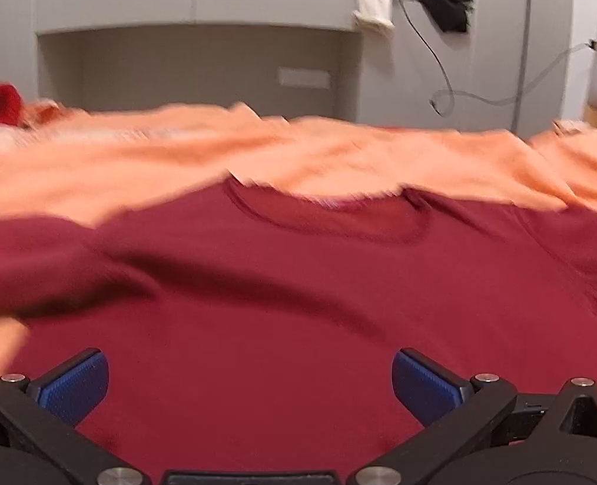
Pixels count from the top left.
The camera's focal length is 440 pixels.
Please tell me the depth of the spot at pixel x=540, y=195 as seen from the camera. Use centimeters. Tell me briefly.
Seen from the camera, the spot at pixel x=540, y=195 lies at a depth of 49.9cm.

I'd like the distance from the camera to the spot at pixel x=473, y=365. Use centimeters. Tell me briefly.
The spot at pixel x=473, y=365 is at a depth of 24.0cm.

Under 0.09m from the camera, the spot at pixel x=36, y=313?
No

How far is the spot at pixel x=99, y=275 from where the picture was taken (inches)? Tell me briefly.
Along the camera's viewing axis, the spot at pixel x=99, y=275 is 9.9in out.

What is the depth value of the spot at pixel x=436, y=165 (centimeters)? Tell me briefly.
Along the camera's viewing axis, the spot at pixel x=436, y=165 is 60.7cm out.

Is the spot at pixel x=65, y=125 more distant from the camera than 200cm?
No

